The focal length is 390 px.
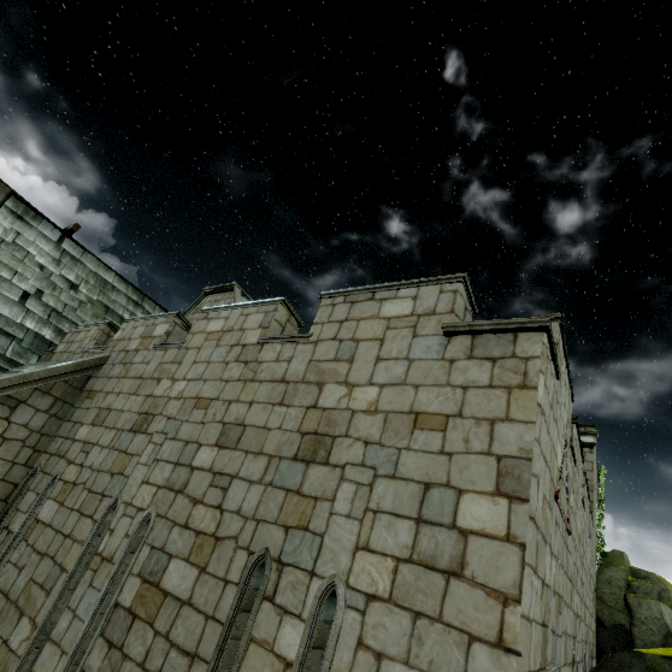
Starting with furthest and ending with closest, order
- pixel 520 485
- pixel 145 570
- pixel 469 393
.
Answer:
pixel 145 570, pixel 469 393, pixel 520 485

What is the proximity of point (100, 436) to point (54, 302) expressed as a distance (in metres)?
8.16

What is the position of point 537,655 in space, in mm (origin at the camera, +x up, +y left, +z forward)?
(-2765, -1746, 3110)

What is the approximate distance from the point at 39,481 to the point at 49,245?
32.9 ft

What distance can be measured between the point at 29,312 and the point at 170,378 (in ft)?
26.7

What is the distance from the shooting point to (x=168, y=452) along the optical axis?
605cm

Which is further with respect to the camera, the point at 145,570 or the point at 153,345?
the point at 153,345

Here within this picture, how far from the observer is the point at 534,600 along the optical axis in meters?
3.03

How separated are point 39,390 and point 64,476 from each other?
2.18 meters

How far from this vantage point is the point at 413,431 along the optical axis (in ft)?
13.4

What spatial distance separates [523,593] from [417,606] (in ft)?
2.84

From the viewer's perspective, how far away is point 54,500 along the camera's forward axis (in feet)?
22.7

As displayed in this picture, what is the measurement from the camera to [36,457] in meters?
8.20

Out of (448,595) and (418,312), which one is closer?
(448,595)

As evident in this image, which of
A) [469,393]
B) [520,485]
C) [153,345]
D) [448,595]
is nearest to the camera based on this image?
[448,595]

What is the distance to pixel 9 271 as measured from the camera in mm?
12393

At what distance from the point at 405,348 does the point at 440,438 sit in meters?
1.32

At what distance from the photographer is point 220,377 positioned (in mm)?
6493

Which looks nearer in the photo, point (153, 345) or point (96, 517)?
point (96, 517)

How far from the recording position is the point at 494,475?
340cm

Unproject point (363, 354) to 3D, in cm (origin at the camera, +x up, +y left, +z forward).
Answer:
(-27, -38, 513)

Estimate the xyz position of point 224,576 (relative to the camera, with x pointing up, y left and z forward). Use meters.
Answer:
(-2.70, 1.24, 4.23)

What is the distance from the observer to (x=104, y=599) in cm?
497
